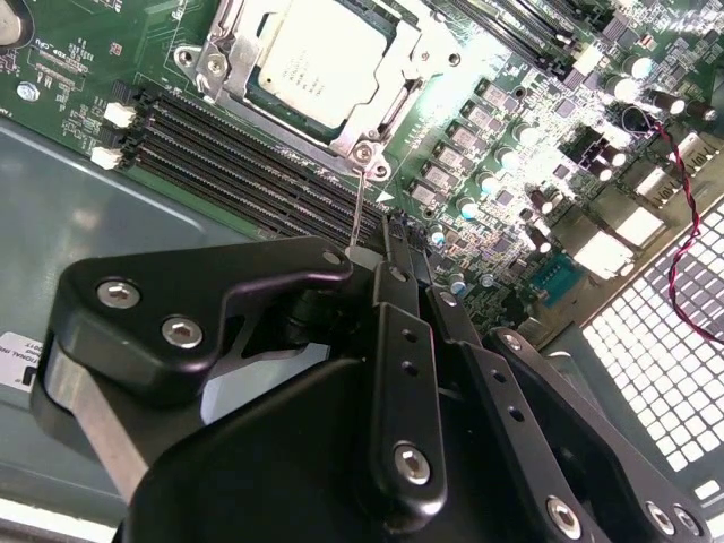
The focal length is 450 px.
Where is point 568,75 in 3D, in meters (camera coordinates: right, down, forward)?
(0.079, -0.074, 0.169)

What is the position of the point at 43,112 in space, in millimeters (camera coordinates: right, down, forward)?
(-136, -67, 191)

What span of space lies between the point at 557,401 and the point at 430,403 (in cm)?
4.2

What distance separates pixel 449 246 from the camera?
0.230 metres

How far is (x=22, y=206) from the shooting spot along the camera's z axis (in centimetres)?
19.3

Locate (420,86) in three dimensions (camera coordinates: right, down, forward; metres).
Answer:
(0.025, -0.075, 0.185)

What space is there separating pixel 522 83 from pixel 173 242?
6.56 inches

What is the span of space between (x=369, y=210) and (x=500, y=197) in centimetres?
6.3

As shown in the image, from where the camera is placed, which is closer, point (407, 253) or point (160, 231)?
point (407, 253)

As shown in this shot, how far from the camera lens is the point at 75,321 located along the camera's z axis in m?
0.067

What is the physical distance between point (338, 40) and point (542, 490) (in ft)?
0.539

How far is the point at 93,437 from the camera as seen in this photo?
7.0 cm

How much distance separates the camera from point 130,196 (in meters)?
0.202

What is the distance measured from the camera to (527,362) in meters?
0.113

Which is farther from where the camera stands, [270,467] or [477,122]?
[477,122]

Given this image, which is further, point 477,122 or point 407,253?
point 477,122

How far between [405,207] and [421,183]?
0.015m

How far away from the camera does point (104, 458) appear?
0.069m

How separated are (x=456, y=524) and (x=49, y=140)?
0.729ft

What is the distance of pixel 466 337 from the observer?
0.113 metres

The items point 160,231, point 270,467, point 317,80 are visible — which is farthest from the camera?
point 160,231

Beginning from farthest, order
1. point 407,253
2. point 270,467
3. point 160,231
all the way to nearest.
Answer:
point 160,231
point 407,253
point 270,467

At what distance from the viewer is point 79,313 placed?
6.7 centimetres
